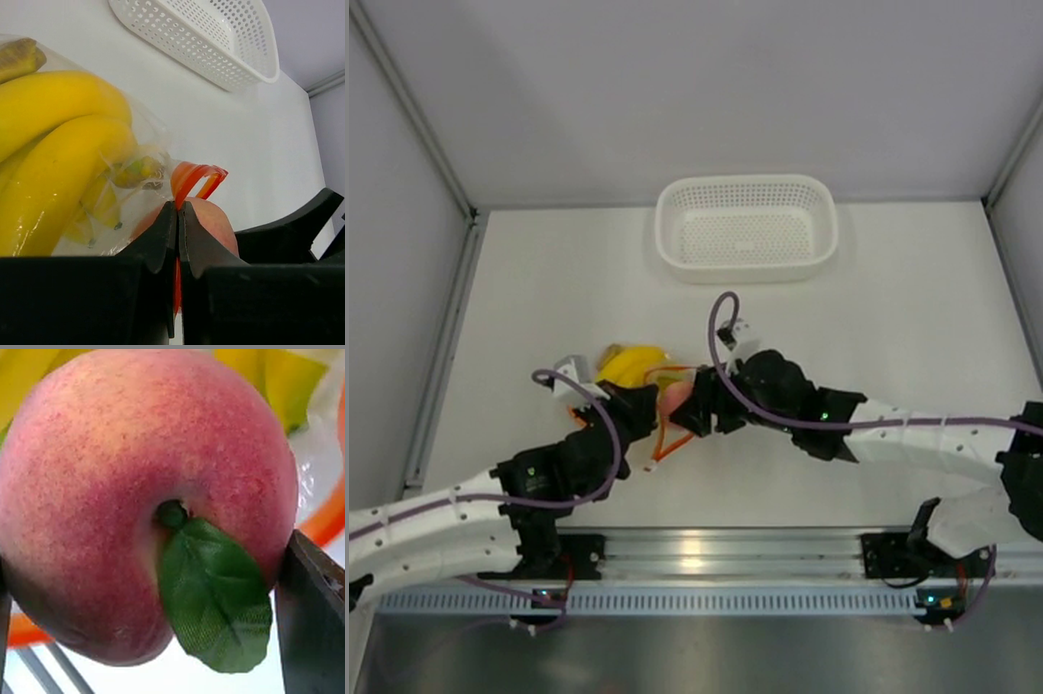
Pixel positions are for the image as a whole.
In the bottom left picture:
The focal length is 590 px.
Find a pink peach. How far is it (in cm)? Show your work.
Location: (134, 495)
Edge pixels: (6, 574), (272, 413)
Size in the image = sqrt((272 - 6)**2 + (574 - 413)**2) = 311 px
True size ~ 6.4 cm
Depth = focal length * true size / size in the image = 590 * 6.4 / 311 = 12.1 cm
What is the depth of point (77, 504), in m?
0.111
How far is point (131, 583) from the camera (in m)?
0.115
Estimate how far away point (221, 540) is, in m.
0.111
